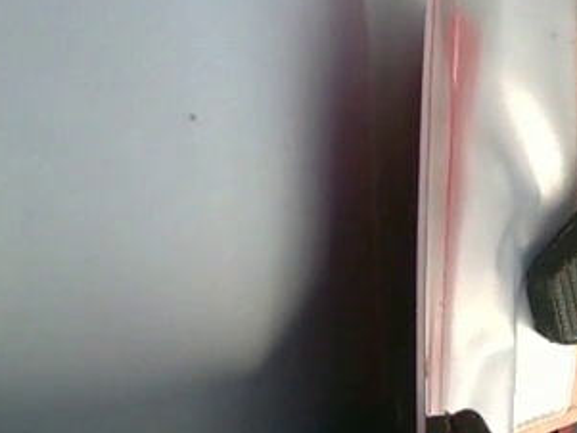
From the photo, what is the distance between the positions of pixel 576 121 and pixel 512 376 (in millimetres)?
47

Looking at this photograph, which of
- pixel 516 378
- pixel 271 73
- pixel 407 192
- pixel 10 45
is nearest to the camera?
pixel 10 45

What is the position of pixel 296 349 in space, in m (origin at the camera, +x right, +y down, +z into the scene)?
(0.001, 0.015, 0.095)

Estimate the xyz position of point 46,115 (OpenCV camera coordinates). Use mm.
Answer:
(-18, -8, 66)

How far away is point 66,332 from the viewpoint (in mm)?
70

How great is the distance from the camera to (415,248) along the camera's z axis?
0.115 metres

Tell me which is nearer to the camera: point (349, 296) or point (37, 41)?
point (37, 41)

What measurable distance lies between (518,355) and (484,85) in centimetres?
4.9

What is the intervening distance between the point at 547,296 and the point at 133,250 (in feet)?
0.294

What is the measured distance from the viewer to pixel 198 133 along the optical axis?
0.264 feet

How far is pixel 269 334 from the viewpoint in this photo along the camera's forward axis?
9.2 centimetres

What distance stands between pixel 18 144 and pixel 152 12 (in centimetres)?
1.8

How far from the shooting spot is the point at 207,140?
0.268ft

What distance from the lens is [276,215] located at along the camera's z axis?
91mm

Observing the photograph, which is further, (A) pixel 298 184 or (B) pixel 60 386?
(A) pixel 298 184

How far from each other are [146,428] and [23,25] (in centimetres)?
3.6

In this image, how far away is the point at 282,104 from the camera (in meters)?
0.091

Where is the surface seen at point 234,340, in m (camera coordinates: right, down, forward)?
(-0.005, 0.012, 0.087)

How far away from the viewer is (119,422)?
7.5 cm

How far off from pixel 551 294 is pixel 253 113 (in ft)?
0.253

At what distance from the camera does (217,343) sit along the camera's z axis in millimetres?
85

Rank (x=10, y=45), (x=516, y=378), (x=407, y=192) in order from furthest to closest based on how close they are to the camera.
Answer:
(x=516, y=378), (x=407, y=192), (x=10, y=45)

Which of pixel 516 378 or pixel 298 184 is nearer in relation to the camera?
pixel 298 184
